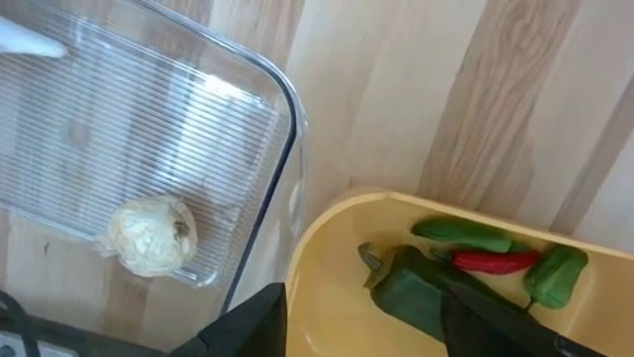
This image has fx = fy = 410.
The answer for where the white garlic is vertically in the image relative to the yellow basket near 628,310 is up.
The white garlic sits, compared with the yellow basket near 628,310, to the left in the photo.
